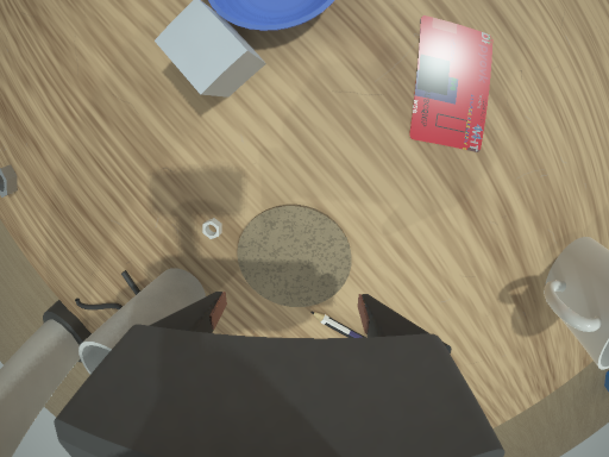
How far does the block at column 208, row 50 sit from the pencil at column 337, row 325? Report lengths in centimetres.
21.4 centimetres.

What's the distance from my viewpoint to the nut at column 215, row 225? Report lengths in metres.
0.204 metres.

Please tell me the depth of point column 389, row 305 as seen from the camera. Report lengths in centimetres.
22.6 centimetres.

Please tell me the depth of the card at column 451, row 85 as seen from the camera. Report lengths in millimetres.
157 millimetres.

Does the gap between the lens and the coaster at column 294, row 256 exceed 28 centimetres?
No.

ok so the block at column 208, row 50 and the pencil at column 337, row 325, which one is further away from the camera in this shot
The pencil.

